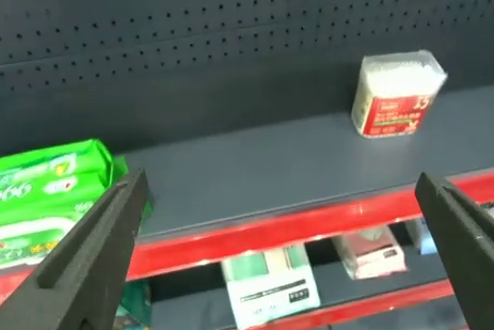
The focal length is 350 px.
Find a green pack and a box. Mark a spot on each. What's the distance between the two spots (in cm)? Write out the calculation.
Green pack: at (0, 206), depth ≈ 28.5 cm
Box: at (269, 277), depth ≈ 69.6 cm
Difference across the image ≈ 27.8 cm
Depth difference = 69.6 - 28.5 = 41.1 cm
Total distance = sqrt(difference across the image^2 + depth difference^2) = sqrt(27.8^2 + 41.1^2) = 49.6 cm
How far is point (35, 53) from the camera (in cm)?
49.5
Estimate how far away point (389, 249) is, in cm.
74.5
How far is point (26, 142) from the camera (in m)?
0.48
